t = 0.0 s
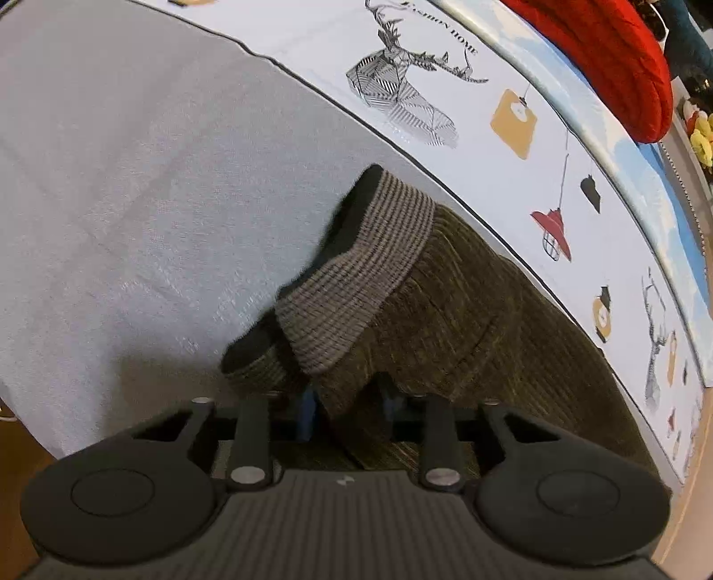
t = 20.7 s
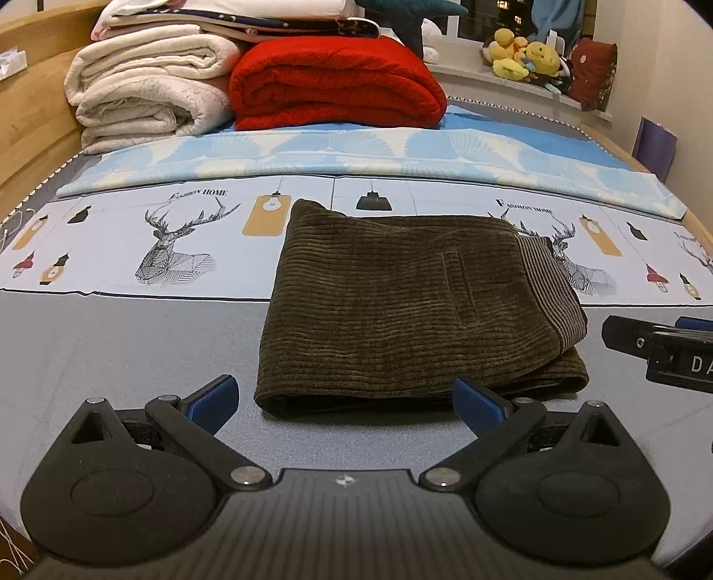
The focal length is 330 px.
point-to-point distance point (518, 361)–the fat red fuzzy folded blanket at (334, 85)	72.4 centimeters
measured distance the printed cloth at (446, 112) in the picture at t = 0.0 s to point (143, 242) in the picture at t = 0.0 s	28.8 centimeters
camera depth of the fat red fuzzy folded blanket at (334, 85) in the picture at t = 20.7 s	67.0 centimeters
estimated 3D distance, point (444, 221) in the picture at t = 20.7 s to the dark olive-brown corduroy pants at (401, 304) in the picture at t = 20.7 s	13.4 centimeters
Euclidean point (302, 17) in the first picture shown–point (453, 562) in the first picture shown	39.0 centimeters
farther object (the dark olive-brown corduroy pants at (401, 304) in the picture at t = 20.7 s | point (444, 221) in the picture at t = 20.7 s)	point (444, 221) in the picture at t = 20.7 s
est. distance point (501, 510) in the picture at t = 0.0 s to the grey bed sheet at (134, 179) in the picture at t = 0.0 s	24.4 centimeters
